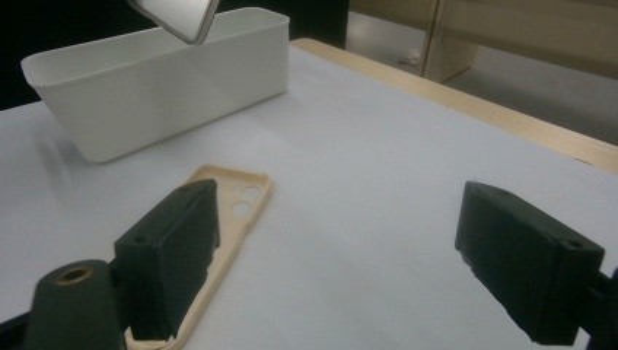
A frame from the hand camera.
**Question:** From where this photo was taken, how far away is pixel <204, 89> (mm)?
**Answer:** 357 millimeters.

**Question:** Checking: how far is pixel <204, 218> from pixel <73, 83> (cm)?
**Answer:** 27.6 centimeters.

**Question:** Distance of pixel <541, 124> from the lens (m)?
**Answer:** 0.410 meters.

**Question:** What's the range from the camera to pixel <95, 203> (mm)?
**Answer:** 289 millimeters.

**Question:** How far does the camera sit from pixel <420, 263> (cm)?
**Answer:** 23.6 centimeters.

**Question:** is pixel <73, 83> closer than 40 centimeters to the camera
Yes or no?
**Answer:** Yes.

